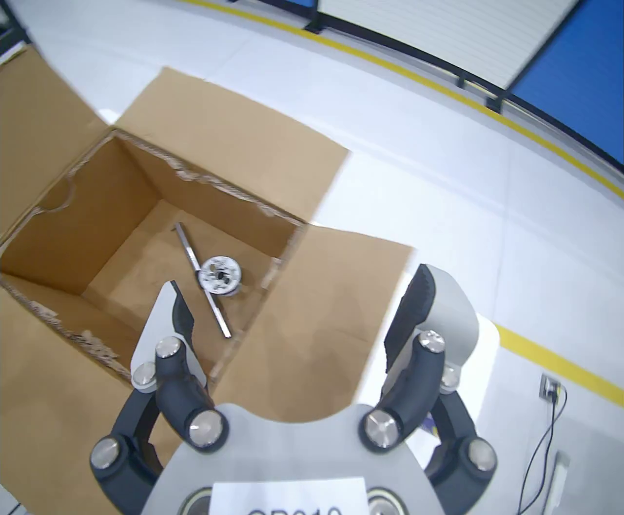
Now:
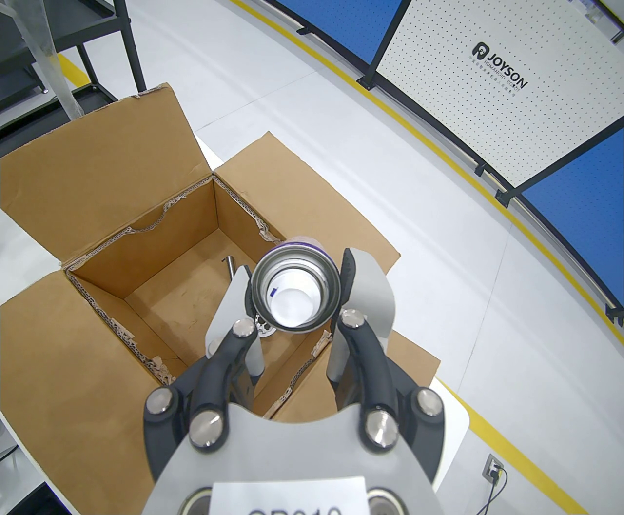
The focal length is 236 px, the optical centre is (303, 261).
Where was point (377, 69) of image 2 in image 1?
[320, 9]
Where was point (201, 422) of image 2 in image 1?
on the gripper
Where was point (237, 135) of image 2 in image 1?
hidden
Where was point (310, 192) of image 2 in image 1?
[224, 112]
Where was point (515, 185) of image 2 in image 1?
[503, 87]
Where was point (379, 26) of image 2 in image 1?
out of view
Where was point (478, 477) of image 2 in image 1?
[536, 400]
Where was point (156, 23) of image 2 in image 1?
[86, 41]
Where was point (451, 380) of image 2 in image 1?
[484, 307]
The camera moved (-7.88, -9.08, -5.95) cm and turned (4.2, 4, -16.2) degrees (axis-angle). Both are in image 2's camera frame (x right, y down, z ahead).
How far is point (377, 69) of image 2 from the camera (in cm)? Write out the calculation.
In image 1: (320, 9)
Lens distortion: too large to triangulate
Depth ≈ 179.8 cm
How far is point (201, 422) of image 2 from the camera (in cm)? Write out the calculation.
In image 1: it moves with the camera, so can't triangulate
Depth ≈ 5.9 cm
